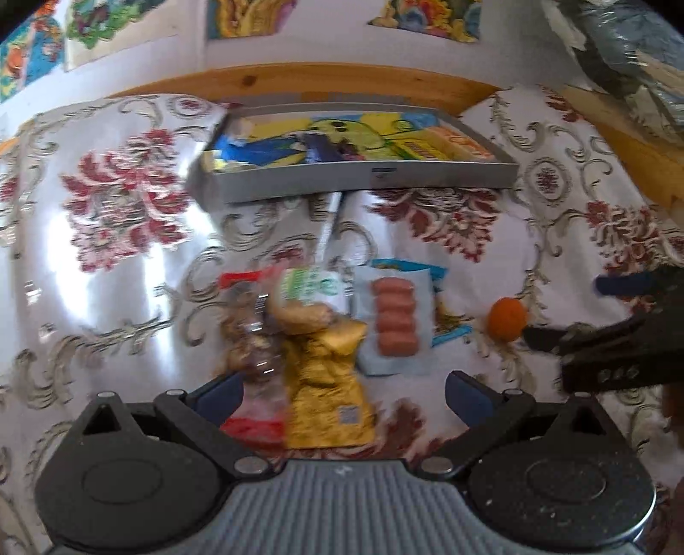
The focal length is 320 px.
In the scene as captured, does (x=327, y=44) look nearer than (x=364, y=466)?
No

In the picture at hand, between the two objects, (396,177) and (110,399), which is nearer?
(110,399)

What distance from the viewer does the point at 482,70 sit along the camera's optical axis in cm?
49.2

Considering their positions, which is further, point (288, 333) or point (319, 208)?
point (319, 208)

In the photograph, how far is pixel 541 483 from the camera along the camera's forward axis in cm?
4.6

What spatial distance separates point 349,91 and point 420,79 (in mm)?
128

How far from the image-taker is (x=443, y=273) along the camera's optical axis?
0.28 m

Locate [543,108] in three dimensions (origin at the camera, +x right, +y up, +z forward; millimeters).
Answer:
(301, 286, 347)

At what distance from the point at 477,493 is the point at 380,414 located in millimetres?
157

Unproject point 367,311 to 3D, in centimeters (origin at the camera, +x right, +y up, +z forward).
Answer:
(1.7, -1.2, 24.0)

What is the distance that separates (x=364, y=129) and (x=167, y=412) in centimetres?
47.5

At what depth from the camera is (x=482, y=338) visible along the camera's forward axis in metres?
0.24

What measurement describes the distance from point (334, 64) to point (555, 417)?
1.757ft

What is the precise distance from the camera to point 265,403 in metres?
0.19

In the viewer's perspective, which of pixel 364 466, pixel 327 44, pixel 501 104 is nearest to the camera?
pixel 364 466

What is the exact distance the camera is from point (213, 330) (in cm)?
22.3

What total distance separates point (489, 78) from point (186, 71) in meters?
0.60

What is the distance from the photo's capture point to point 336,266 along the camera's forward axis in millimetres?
257

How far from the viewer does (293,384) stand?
0.20 meters

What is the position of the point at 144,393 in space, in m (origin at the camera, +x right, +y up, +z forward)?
(-0.132, -0.064, 0.171)

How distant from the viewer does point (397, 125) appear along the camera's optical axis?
461 mm

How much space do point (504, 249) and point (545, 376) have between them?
13.8 centimetres

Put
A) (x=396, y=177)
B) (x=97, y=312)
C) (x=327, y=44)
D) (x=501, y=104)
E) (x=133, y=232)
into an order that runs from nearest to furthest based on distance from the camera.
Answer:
(x=97, y=312) < (x=133, y=232) < (x=396, y=177) < (x=501, y=104) < (x=327, y=44)
